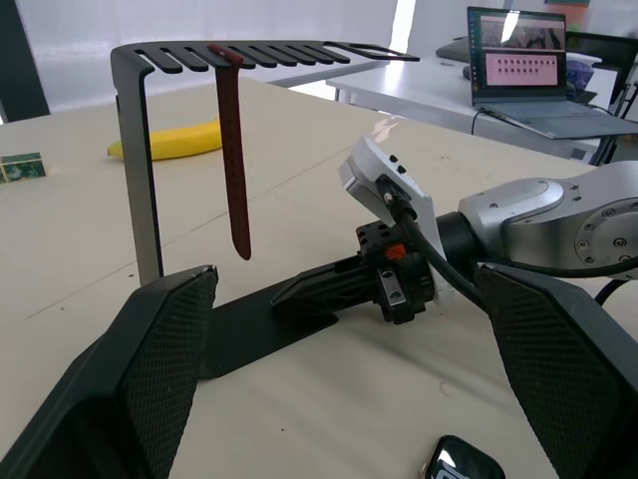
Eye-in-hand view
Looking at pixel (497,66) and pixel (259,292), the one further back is pixel (497,66).
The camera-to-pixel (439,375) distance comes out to 0.235 m.
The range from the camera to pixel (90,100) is 0.712 m.
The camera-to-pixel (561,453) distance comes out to 0.070 m.
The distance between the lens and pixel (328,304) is 0.257 m.
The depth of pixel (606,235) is 0.203 m.
